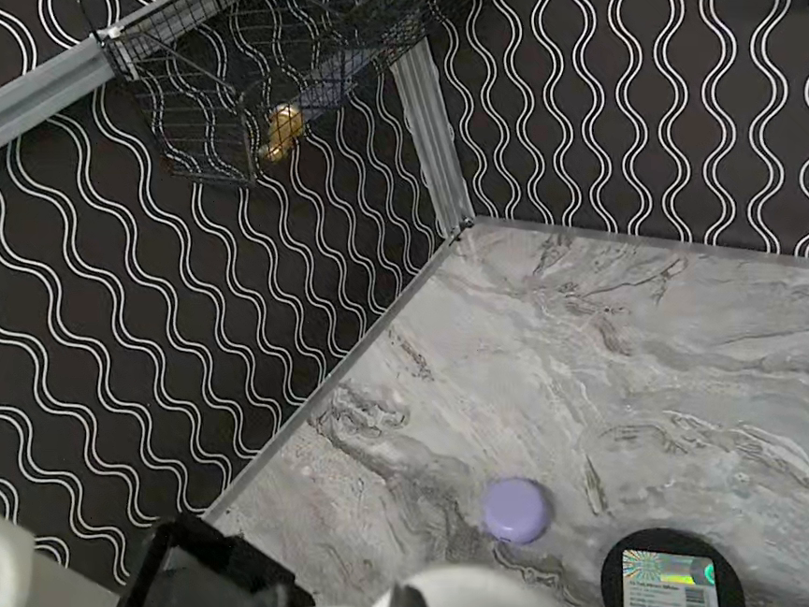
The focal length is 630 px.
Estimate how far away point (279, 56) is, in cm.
66.3
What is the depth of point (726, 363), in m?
0.549
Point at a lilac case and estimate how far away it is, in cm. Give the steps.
Position in the image: (519, 508)
Opposite edges: (481, 511), (553, 511)
Apparent size = 553 − 481 = 72 px
Physical size ≈ 5.5 cm
Depth = focal length × physical size ÷ apparent size = 630 × 5.5 ÷ 72 = 48.1 cm
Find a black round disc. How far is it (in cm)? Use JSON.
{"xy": [672, 590], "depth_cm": 40.5}
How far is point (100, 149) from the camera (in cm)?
54.5
